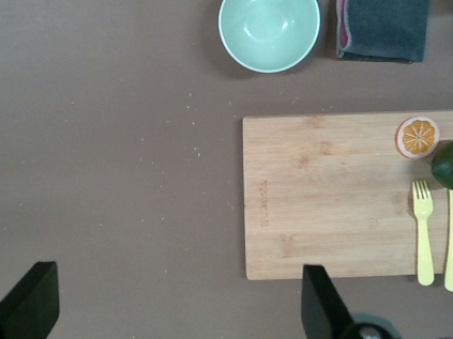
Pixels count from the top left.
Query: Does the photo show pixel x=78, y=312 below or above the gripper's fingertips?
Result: Below
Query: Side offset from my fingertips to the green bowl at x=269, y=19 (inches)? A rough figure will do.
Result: Right: 3 inches
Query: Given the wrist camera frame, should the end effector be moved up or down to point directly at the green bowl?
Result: Up
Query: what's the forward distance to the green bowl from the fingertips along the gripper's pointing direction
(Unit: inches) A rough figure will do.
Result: Approximately 15 inches
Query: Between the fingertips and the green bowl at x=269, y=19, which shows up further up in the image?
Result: The green bowl at x=269, y=19
